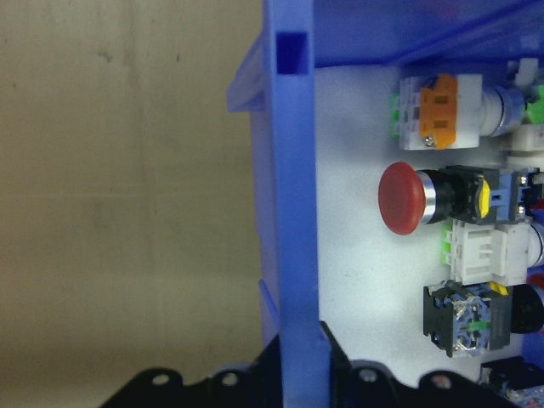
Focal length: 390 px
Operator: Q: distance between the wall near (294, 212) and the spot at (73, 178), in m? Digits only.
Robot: 0.289
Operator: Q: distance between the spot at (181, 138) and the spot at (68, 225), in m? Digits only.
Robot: 0.124
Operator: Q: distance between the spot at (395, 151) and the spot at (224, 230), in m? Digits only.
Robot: 0.167
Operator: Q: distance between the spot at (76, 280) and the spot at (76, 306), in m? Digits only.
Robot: 0.025
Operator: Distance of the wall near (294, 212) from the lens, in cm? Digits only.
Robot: 10.3
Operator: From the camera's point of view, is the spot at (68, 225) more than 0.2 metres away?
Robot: yes
